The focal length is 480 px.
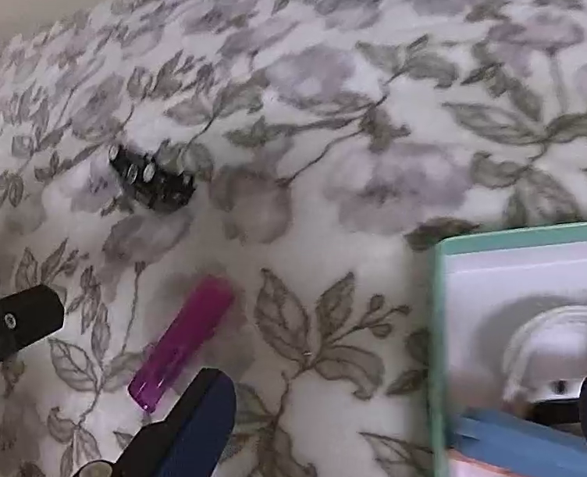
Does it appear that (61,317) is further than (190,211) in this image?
No

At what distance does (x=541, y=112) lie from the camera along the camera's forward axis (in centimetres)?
24.3

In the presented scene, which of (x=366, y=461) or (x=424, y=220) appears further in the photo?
(x=424, y=220)

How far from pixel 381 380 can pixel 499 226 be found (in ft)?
0.315

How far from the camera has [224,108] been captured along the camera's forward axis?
12.52 inches

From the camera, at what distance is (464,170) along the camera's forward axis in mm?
239

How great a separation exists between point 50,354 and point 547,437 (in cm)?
28.7

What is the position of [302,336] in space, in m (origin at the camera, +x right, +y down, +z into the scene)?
(0.004, 0.047, 0.229)

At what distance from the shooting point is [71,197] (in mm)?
341

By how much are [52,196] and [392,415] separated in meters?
0.293

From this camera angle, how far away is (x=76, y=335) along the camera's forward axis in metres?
0.280

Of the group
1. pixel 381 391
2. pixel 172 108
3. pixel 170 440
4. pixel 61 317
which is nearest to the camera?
pixel 170 440

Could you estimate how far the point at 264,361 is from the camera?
9.06 inches

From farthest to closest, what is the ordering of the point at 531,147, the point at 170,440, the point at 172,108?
the point at 172,108 → the point at 531,147 → the point at 170,440

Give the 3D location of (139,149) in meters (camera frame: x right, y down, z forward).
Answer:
(-0.112, -0.062, 0.326)

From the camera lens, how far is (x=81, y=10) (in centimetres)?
54.0

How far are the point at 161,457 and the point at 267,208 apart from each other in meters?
0.200

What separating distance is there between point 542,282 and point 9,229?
1.285 ft

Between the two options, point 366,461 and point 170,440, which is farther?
point 366,461

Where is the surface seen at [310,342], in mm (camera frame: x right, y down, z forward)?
(7, 50, 227)

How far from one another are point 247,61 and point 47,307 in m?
0.248

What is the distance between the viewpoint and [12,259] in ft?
1.111

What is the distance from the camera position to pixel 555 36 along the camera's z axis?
26.6 cm
